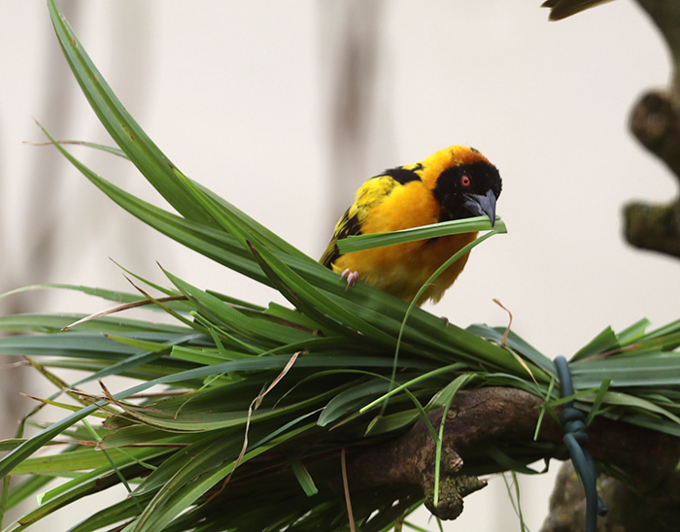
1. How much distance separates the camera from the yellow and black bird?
52.3 cm
